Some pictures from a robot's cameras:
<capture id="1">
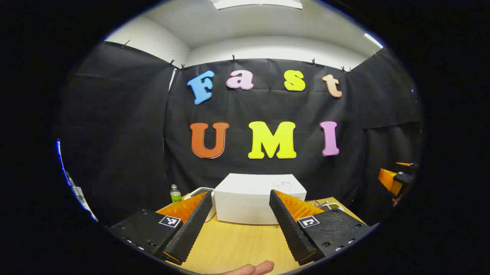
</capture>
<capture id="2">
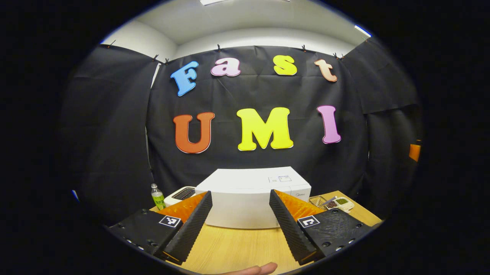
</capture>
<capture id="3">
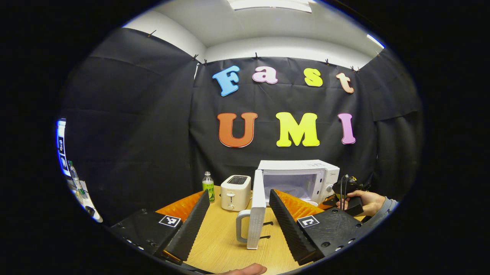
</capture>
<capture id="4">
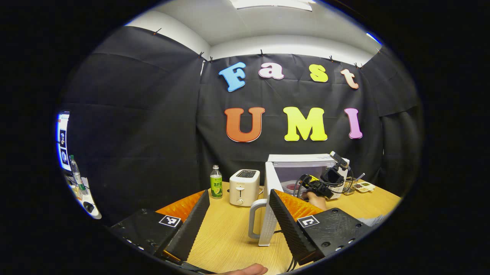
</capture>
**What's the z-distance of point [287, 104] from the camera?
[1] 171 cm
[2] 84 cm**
[2]

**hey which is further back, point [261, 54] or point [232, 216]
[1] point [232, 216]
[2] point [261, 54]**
[2]

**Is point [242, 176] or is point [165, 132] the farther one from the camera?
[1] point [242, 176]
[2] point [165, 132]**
[2]

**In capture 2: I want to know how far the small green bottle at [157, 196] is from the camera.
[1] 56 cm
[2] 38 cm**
[2]

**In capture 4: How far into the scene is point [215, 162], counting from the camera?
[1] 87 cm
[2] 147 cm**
[1]

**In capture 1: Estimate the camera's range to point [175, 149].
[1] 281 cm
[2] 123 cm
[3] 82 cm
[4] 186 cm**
[3]

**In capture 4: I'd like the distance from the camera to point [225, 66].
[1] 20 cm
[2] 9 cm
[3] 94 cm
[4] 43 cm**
[3]

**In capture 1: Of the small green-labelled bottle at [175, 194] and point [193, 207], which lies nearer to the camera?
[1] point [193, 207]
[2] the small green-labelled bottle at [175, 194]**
[1]

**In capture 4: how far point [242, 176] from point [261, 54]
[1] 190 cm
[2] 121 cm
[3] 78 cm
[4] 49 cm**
[2]

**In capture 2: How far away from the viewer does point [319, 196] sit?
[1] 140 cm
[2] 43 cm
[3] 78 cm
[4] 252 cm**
[2]

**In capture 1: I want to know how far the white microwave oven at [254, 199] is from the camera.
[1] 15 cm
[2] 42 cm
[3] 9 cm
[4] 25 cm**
[2]

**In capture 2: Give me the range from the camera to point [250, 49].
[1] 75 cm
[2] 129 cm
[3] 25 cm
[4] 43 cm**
[1]

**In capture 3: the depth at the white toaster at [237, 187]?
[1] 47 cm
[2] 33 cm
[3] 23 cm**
[1]

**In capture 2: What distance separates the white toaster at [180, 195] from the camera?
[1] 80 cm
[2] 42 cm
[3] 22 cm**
[2]

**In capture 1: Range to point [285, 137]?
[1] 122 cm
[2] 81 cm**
[2]

